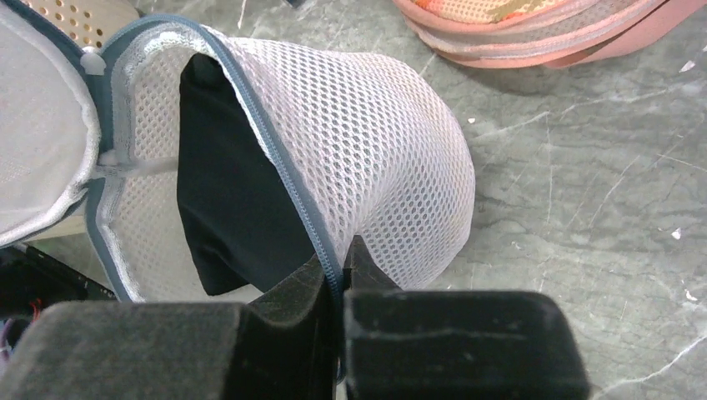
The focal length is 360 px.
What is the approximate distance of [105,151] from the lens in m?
0.17

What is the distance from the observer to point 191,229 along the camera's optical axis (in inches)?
8.18

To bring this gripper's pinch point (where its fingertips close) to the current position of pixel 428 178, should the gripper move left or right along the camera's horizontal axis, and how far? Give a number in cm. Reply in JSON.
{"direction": "right", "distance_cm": 3.4}

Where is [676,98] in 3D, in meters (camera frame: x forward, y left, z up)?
(0.203, -0.180, 0.057)

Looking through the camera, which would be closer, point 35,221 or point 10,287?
point 35,221

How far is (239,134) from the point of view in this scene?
197 millimetres

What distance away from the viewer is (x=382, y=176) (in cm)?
12.7

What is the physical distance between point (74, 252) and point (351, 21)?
39.8 cm

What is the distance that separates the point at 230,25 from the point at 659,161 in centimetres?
33.2

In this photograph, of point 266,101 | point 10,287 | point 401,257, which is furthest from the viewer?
point 10,287

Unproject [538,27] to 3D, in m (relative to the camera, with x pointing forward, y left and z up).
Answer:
(0.195, -0.097, 0.093)

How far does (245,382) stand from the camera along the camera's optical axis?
35 millimetres

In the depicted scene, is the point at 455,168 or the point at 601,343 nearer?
the point at 455,168

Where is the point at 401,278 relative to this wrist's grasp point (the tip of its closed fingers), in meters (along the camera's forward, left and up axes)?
(0.013, -0.024, -0.017)

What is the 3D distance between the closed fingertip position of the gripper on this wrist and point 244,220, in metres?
0.09

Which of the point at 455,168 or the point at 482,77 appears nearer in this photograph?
the point at 455,168

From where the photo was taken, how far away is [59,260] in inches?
16.49

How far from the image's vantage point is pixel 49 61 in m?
0.14

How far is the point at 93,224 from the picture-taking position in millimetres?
180

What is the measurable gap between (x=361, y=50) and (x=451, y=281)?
0.595ft

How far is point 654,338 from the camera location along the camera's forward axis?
0.21 m

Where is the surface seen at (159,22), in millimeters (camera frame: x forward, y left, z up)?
(135, 76, 66)

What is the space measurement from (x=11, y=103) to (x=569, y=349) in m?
0.20

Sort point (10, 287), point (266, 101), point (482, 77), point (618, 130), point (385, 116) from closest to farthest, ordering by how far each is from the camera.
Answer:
1. point (266, 101)
2. point (385, 116)
3. point (618, 130)
4. point (482, 77)
5. point (10, 287)

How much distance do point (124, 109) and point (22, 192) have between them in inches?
2.18

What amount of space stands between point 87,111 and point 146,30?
4.7 cm

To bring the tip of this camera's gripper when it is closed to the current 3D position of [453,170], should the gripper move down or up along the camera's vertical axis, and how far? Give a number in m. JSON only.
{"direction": "up", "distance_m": 0.032}
